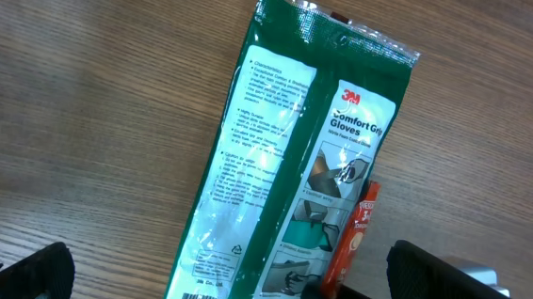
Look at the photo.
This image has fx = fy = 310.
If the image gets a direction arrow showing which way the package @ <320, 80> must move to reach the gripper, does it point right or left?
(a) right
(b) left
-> (b) left
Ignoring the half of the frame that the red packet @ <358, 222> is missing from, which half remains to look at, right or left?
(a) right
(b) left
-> (a) right
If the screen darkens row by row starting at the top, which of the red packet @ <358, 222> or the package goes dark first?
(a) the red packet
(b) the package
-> (b) the package
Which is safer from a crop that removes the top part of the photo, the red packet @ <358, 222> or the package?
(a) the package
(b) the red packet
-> (b) the red packet
